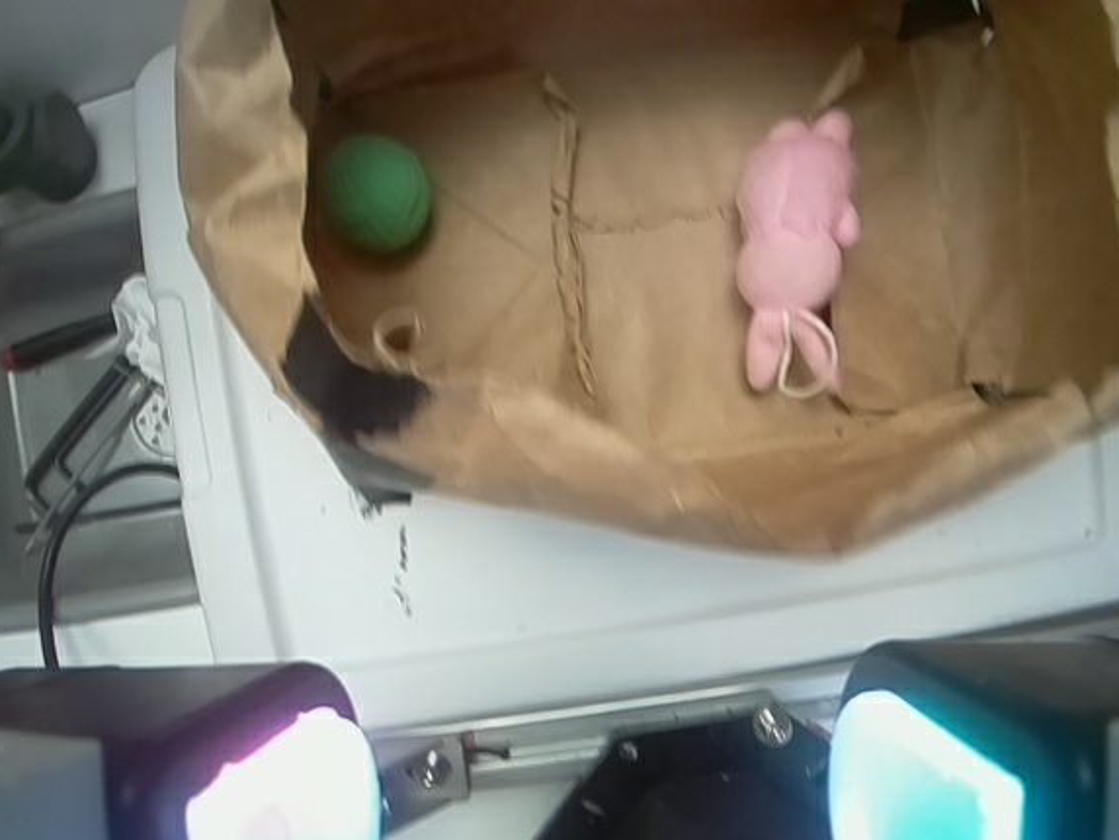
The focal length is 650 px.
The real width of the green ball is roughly 4.1 centimeters.
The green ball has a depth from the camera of 23.8 centimeters.
